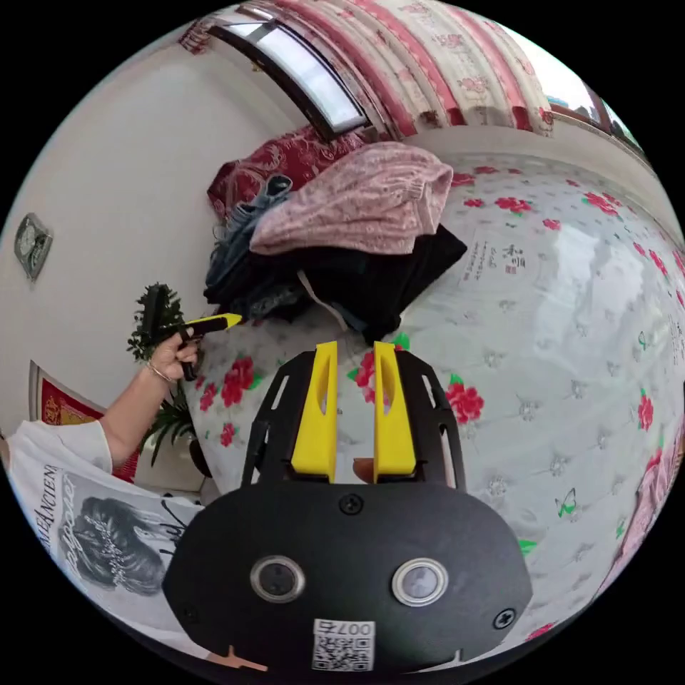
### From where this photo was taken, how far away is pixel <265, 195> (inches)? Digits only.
15.0

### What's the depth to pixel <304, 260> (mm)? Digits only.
364

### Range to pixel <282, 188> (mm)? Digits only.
406

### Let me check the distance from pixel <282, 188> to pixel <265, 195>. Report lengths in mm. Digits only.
59

